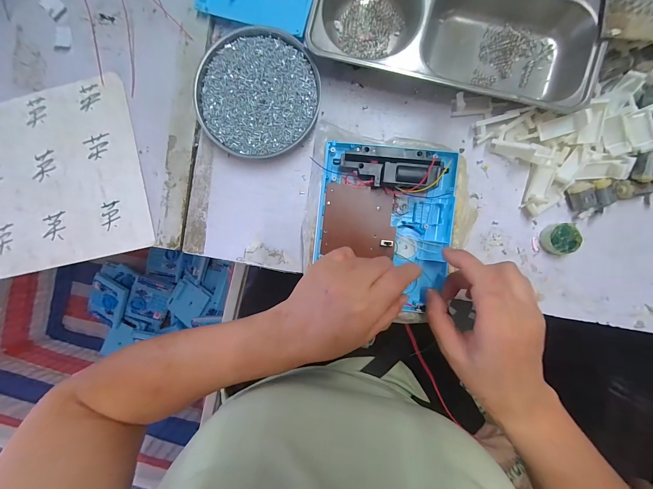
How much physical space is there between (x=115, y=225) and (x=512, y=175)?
468mm

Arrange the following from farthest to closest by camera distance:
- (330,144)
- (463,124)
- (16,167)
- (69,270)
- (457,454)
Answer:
1. (69,270)
2. (16,167)
3. (463,124)
4. (330,144)
5. (457,454)

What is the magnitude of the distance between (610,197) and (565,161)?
0.187 feet

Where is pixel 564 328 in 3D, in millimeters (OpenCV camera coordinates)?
(692, 246, 805)

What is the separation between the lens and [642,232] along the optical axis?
0.304 metres

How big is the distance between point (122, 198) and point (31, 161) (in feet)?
0.407

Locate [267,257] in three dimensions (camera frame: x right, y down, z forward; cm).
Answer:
(-7.0, 1.6, 33.1)

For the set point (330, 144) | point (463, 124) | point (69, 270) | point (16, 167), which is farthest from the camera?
point (69, 270)

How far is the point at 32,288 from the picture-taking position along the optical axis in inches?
36.61

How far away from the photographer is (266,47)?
30.2cm

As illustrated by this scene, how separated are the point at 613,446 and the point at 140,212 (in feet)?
3.765

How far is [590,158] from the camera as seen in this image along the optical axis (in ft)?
0.930

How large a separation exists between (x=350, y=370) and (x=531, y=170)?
0.313 metres

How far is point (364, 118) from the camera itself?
318mm

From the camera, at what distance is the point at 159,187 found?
0.328 metres

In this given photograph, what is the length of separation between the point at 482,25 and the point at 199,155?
348 millimetres

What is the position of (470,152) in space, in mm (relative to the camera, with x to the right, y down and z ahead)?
(162, -104, 312)

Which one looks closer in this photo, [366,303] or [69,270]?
[366,303]

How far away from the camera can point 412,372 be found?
37.1cm

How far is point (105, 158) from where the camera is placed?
33.3 cm

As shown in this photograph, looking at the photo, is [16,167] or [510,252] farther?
[16,167]

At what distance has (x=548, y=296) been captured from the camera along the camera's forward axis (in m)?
0.310
